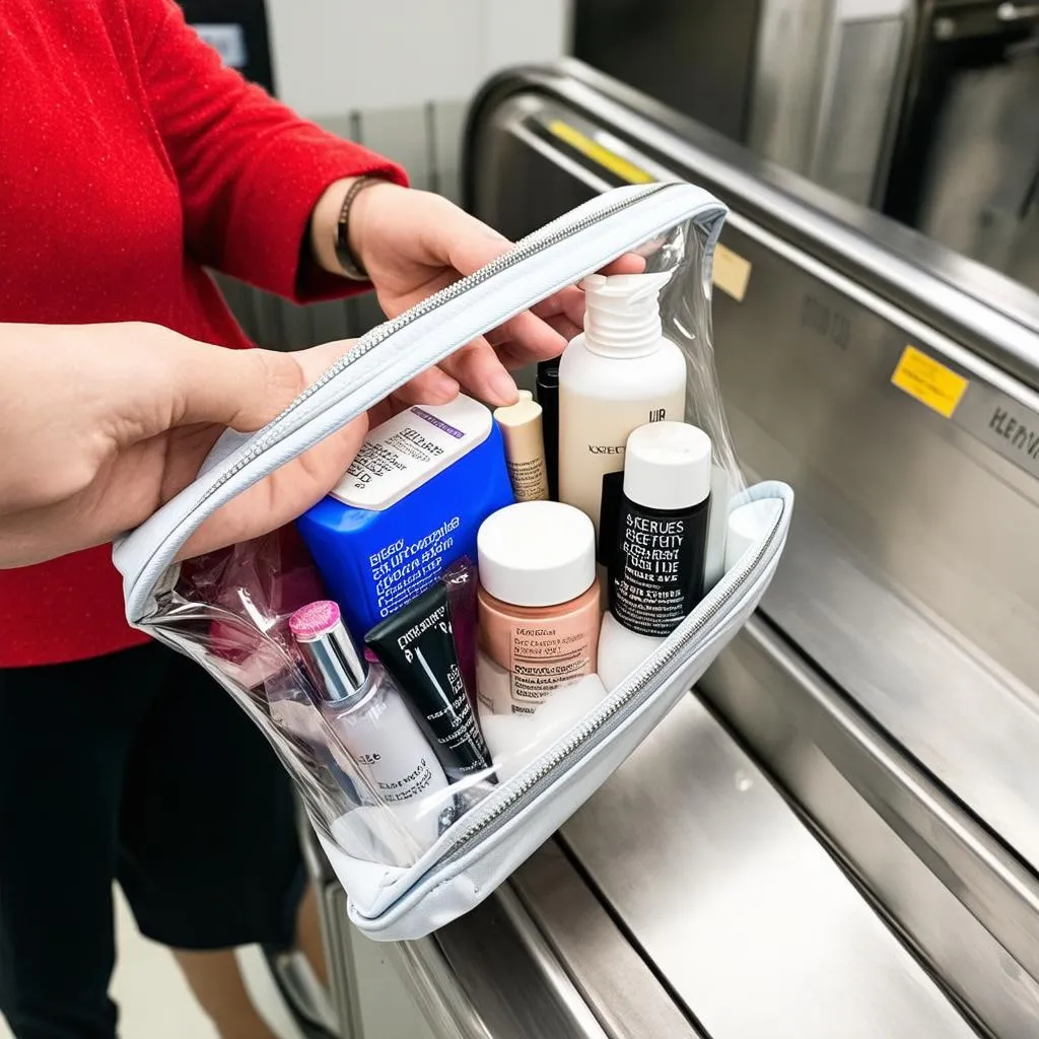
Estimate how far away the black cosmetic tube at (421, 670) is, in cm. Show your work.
Edge pixels: (406, 605), (453, 783)
Real size ~ 7.1 cm
Size in pixels = sqrt((453 - 406)**2 + (783 - 605)**2) = 184 px
Focal length ~ 950 px
Distance from the camera = focal length * real size / size in pixels = 950 * 7.1 / 184 = 36.7 cm
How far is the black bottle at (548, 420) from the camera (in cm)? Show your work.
Edge pixels: (550, 359), (549, 499)
Real size ~ 6.0 cm
Size in pixels = sqrt((550 - 549)**2 + (499 - 359)**2) = 140 px
Distance from the camera = focal length * real size / size in pixels = 950 * 6.0 / 140 = 40.7 cm
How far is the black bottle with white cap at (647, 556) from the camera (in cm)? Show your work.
Edge pixels: (647, 423), (614, 688)
Real size ~ 10.7 cm
Size in pixels = sqrt((647 - 614)**2 + (688 - 423)**2) = 267 px
Distance from the camera = focal length * real size / size in pixels = 950 * 10.7 / 267 = 38.1 cm
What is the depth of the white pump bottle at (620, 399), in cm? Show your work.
Edge pixels: (599, 274), (599, 532)
Real size ~ 10.1 cm
Size in pixels = 532 - 274 = 258 px
Distance from the camera = focal length * real size / size in pixels = 950 * 10.1 / 258 = 37.2 cm
